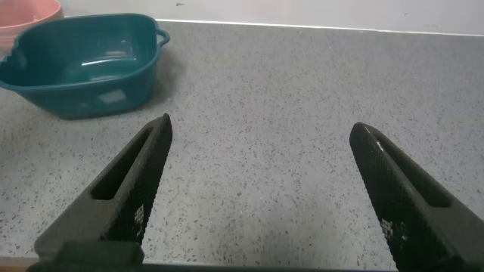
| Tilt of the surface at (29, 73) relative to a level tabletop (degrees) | 82 |
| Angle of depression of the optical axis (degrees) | 47 |
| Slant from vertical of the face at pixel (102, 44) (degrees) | 18 |
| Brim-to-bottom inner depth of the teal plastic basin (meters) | 0.08 |
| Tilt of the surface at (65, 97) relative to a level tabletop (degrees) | 74 |
